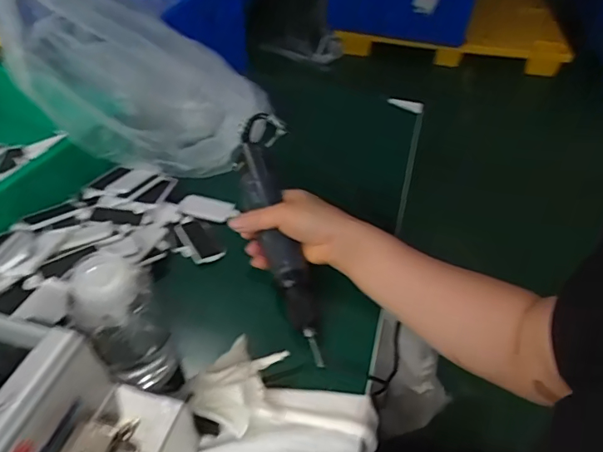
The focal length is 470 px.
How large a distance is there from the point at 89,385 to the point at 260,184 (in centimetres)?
26.0

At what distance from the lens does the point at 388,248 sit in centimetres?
45.2

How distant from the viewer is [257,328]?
53.6 centimetres

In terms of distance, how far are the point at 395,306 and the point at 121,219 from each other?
1.014ft

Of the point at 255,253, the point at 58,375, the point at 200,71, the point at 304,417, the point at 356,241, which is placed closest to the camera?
the point at 58,375

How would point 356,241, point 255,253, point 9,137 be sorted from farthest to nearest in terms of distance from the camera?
point 9,137 > point 255,253 > point 356,241

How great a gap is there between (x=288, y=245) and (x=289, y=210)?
36 mm

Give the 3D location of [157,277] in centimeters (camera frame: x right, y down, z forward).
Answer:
(-15.7, 5.6, 53.1)

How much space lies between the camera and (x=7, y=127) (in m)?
0.69

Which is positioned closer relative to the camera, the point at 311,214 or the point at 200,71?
the point at 311,214

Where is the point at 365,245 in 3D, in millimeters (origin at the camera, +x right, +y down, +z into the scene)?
(63, 19, 452)

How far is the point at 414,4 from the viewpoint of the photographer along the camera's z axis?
223.0cm

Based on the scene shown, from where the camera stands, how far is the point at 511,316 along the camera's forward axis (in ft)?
1.39

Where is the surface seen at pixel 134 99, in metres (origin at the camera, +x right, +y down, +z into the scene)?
(-0.194, -0.148, 0.567)

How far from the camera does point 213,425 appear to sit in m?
0.40

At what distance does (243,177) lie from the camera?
0.54 meters

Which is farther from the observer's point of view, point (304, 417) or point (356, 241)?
point (356, 241)

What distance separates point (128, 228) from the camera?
0.52 m

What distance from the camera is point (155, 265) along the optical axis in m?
0.52

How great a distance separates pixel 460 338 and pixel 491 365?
39 millimetres

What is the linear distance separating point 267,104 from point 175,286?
0.928 feet

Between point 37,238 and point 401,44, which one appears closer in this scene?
point 37,238

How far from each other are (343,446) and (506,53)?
8.185 ft
